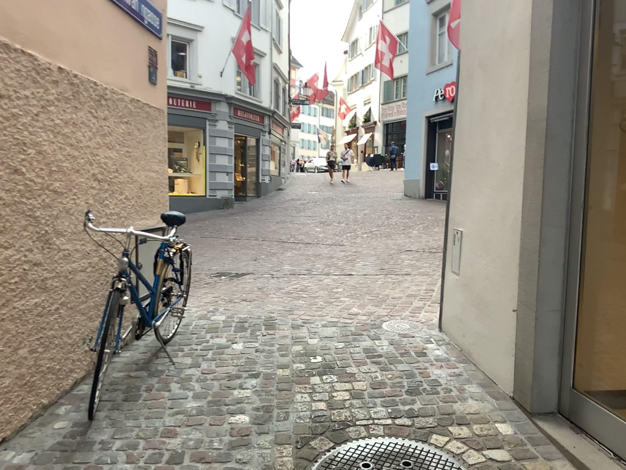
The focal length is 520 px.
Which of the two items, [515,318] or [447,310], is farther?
[447,310]

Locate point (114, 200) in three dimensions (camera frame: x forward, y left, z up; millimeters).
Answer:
(3469, 1290, 230)

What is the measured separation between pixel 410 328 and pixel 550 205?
62.6 inches

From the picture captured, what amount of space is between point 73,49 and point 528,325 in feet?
9.33

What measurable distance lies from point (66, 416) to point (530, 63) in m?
2.85

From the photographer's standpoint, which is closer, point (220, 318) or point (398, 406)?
point (398, 406)

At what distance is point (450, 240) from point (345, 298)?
1.30 meters

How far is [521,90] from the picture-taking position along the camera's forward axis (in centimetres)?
262

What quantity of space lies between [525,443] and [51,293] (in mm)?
2445

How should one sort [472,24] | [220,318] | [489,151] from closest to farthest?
1. [489,151]
2. [472,24]
3. [220,318]

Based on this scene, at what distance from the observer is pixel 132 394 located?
2834 mm

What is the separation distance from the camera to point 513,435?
2.38 meters

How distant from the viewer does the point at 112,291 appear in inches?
104

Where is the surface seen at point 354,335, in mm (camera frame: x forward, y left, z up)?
(3668, -330, -707)

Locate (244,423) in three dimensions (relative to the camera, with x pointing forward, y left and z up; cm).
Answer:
(254, 31, -92)

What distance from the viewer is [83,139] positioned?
9.99ft

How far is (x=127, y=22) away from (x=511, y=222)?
288 cm

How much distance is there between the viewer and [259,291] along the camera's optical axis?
4805 mm

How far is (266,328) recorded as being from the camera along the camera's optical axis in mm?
3852

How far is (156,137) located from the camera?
167 inches

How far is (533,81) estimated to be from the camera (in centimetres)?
244

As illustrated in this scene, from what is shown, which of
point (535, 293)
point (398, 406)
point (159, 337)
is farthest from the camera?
point (159, 337)

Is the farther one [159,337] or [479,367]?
[159,337]
